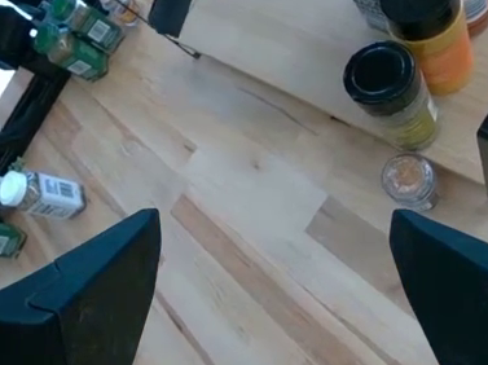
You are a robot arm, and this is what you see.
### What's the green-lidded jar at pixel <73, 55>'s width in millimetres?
49 millimeters

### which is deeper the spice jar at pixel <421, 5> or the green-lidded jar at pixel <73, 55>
the green-lidded jar

